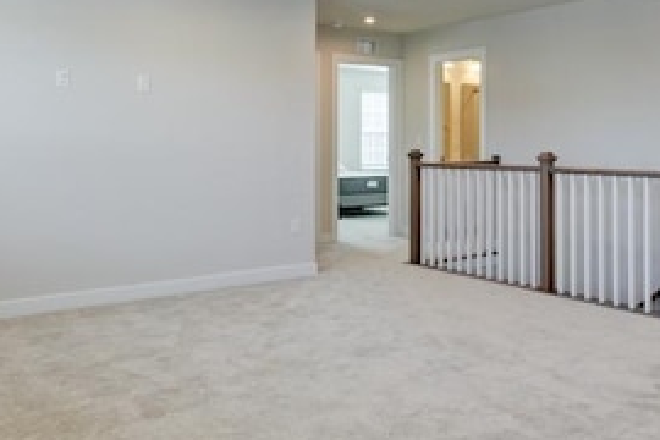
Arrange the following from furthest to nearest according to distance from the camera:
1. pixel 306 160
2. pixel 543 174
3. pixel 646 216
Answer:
pixel 306 160 > pixel 543 174 > pixel 646 216

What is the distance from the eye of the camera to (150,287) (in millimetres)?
5697

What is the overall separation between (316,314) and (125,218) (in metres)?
1.63

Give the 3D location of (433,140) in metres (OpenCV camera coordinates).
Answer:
(1.23, -0.93, 8.22)

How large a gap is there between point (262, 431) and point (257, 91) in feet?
11.5

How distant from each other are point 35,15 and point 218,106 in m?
1.35

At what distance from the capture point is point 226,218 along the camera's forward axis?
596cm

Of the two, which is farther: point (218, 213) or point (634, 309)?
point (218, 213)

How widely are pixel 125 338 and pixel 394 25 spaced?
4752mm

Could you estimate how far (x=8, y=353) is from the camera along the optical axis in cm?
442

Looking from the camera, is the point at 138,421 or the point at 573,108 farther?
the point at 573,108

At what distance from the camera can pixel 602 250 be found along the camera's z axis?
4816 mm

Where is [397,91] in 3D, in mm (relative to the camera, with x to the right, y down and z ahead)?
(842, -1574, 8630)

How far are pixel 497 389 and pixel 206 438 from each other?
1250 millimetres

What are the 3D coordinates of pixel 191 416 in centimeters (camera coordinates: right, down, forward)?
(-53, 80, 325)

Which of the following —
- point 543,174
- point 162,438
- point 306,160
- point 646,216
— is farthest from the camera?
point 306,160

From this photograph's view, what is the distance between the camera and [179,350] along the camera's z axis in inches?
167

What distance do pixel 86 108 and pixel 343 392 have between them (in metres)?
3.05

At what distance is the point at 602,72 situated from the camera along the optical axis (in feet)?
19.7

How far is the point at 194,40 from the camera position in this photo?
5708 mm

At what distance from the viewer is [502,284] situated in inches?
220

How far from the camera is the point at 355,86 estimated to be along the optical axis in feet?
42.3

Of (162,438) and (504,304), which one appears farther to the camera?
(504,304)
